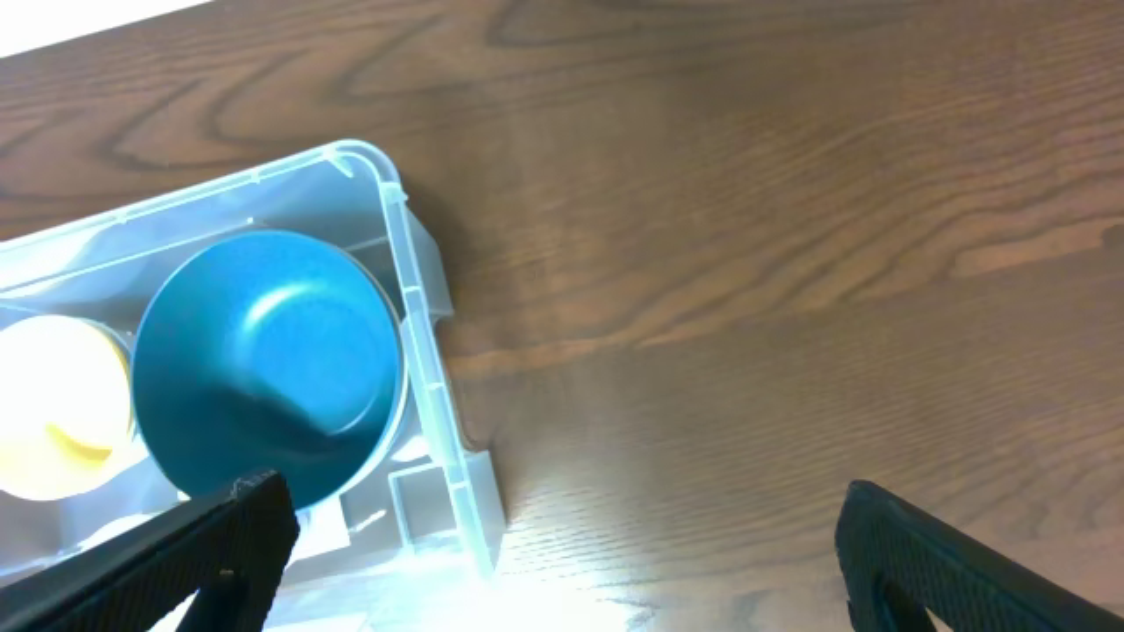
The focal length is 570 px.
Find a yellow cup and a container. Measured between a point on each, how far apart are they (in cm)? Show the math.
Yellow cup: pixel (64, 360), depth: about 38.1 cm
Container: pixel (408, 534), depth: about 41.2 cm
Offset in the image plane: about 25.9 cm
Depth offset = 41.2 - 38.1 = 3.1 cm
Distance = sqrt(offset in the image plane^2 + depth offset^2) = sqrt(25.9^2 + 3.1^2) = 26.1 cm
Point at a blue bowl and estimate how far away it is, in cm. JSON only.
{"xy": [271, 367], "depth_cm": 39.6}
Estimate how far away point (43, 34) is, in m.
0.472
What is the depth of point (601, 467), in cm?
40.5
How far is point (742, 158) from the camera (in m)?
0.413
